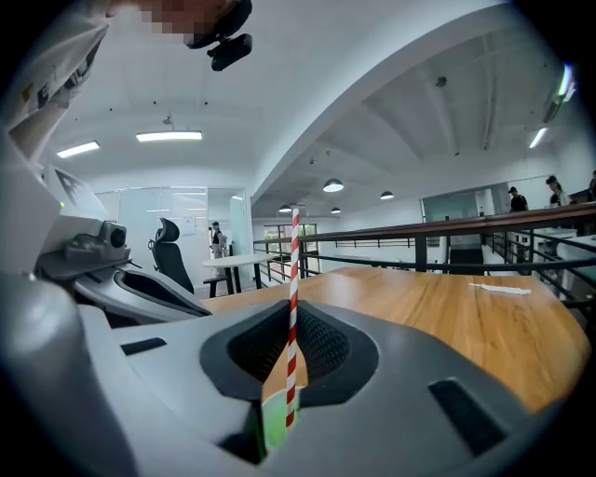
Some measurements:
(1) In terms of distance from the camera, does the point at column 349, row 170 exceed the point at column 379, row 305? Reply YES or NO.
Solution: YES
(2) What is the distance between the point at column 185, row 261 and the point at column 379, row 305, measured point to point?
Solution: approximately 12.1 ft
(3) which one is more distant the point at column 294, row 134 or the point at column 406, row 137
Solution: the point at column 406, row 137
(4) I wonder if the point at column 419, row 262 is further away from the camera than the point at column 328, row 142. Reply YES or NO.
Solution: NO
